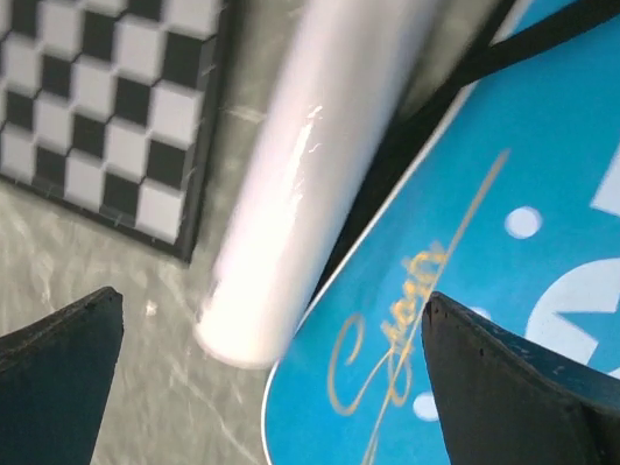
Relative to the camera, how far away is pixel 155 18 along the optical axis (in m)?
0.333

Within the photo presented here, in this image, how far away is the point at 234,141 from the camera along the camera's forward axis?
356 millimetres

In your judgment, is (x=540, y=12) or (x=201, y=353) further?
(x=201, y=353)

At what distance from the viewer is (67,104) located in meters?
0.375

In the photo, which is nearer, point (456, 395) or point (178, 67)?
point (456, 395)

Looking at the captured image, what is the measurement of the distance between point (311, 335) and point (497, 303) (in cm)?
11.9

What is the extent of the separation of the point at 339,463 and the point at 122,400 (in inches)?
8.91

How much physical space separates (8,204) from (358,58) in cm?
37.2

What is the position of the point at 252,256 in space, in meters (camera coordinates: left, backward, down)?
(0.034, -0.292, 0.014)

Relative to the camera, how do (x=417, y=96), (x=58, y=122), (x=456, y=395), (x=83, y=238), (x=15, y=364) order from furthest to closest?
(x=83, y=238), (x=58, y=122), (x=417, y=96), (x=456, y=395), (x=15, y=364)

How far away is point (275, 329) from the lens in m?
0.306

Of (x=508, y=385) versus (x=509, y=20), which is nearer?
(x=508, y=385)

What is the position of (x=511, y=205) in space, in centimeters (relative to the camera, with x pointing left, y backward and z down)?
(-10.6, -26.9, -1.4)

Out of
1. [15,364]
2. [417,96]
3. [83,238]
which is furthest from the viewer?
[83,238]

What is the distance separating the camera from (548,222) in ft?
0.866

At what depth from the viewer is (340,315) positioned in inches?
12.67

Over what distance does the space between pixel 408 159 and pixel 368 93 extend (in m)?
0.056

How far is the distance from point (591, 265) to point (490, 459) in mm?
198

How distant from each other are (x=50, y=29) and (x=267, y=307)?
0.264m

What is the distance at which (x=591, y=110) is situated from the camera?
9.82 inches

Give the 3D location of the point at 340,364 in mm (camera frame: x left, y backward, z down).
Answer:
(-20, -327, 86)

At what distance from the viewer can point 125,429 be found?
1.540 feet

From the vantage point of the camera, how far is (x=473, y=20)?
286 mm
